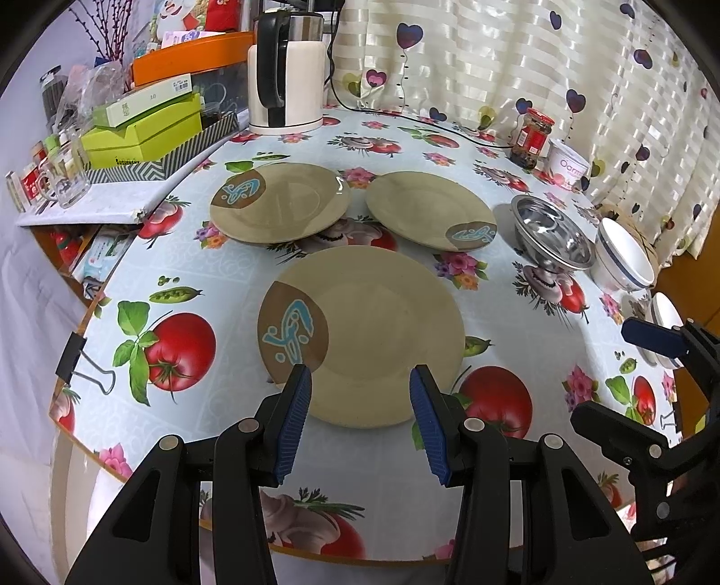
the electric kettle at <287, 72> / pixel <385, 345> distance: 44 cm
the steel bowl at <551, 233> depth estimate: 29 cm
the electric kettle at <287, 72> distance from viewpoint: 32 cm
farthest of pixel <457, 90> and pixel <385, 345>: pixel <457, 90>
